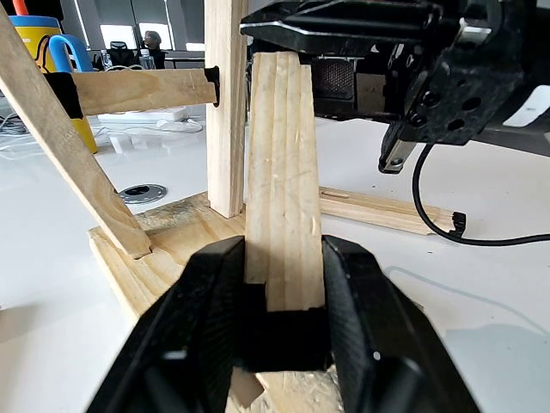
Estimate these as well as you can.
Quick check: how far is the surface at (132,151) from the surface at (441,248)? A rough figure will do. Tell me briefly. Close to 54 centimeters.
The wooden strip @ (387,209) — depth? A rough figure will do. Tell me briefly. Roughly 27 centimeters from the viewpoint.
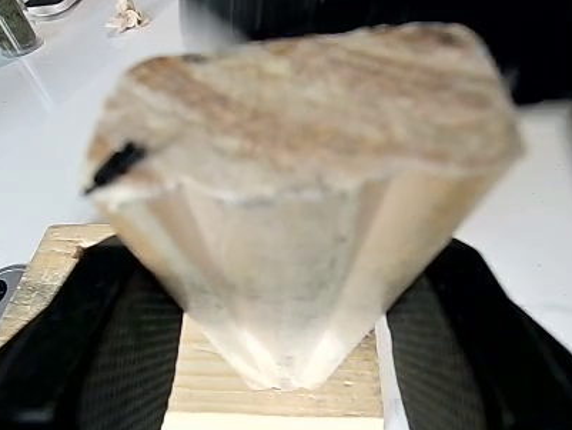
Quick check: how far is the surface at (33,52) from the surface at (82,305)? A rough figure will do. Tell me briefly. Close to 52 centimeters.
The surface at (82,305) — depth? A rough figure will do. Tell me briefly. Roughly 6 centimeters from the viewpoint.
